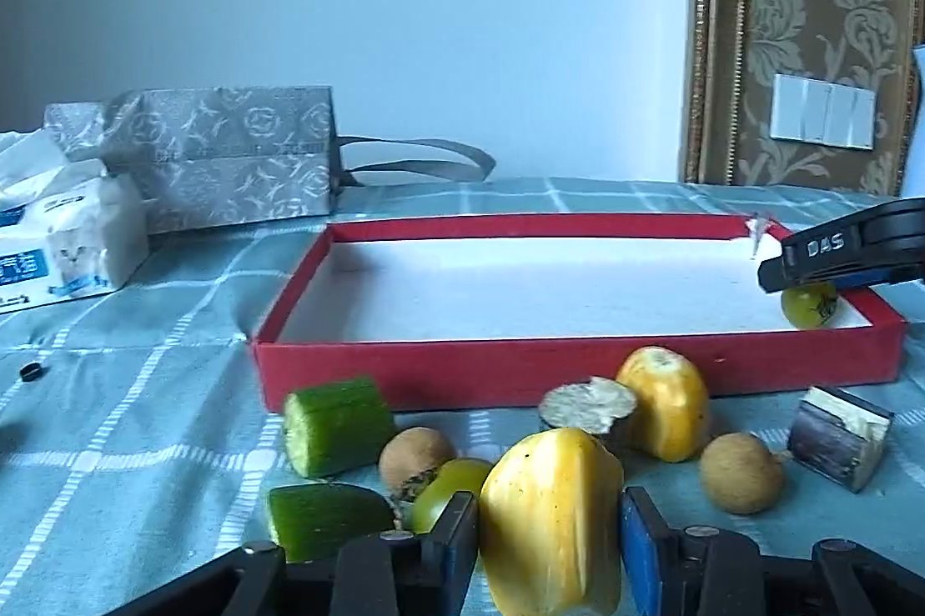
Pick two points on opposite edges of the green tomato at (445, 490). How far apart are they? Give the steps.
Physical size ≈ 3.0 cm
Endpoints: (407, 517), (487, 462)
Apparent size = sqrt((487 - 407)^2 + (517 - 462)^2) = 97 px
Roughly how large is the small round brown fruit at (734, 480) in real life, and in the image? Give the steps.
Physical size ≈ 2.7 cm
Endpoints: (713, 502), (767, 448)
Apparent size = sqrt((767 - 713)^2 + (502 - 448)^2) = 76 px
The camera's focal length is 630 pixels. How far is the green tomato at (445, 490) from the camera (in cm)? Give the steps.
Depth = focal length * physical size / apparent size = 630 * 3.0 / 97 = 19.5 cm
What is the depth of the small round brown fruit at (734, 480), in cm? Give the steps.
Depth = focal length * physical size / apparent size = 630 * 2.7 / 76 = 22.4 cm
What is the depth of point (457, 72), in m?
0.76
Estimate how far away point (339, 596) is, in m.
0.08
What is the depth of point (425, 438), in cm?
21.3
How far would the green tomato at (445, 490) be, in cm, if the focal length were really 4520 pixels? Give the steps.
Depth = focal length * physical size / apparent size = 4520 * 3.0 / 97 = 139.8 cm
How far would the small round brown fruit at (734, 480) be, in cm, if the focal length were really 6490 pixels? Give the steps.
Depth = focal length * physical size / apparent size = 6490 * 2.7 / 76 = 230.6 cm
